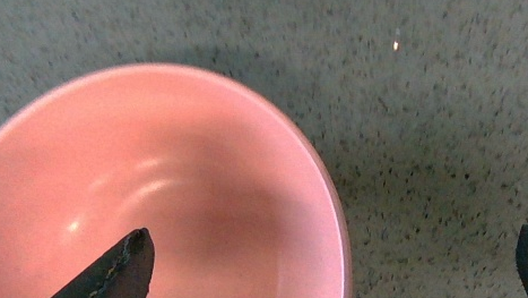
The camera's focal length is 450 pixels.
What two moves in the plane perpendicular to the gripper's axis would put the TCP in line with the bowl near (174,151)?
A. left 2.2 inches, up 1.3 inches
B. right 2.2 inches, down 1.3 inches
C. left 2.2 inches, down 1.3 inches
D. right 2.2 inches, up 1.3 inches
C
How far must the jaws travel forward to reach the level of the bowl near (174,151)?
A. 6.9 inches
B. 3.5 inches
B
